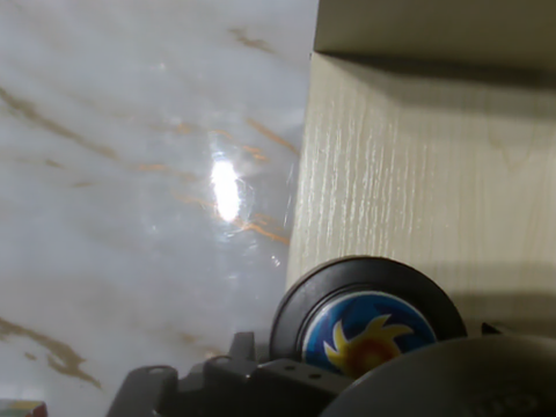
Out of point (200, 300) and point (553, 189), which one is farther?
point (200, 300)

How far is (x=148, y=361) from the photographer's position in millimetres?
349

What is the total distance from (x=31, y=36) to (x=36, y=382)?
0.24m

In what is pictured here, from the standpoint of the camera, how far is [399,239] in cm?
22.1

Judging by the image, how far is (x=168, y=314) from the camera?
35.1 centimetres

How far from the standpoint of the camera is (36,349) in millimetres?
349

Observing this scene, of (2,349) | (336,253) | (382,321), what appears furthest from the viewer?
(2,349)

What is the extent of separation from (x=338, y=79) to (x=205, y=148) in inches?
6.06

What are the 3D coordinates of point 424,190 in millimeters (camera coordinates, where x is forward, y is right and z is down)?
(223, 62, -8)

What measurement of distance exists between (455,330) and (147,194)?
23.2cm

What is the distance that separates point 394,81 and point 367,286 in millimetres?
91

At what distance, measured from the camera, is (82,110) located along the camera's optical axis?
0.36 metres

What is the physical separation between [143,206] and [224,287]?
78mm

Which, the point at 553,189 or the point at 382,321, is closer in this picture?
the point at 382,321

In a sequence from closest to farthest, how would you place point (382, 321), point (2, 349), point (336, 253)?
point (382, 321) → point (336, 253) → point (2, 349)

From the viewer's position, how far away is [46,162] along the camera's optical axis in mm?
358

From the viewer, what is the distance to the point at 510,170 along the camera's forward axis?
223 millimetres

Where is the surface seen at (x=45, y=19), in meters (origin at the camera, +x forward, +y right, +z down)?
(0.365, -0.161, -0.132)

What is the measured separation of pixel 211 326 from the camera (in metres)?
0.35

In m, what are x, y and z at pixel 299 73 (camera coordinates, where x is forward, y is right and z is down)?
(0.362, 0.015, -0.093)

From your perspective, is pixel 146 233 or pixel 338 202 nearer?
pixel 338 202

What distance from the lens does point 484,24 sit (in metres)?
0.19

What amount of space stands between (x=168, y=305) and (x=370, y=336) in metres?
0.20
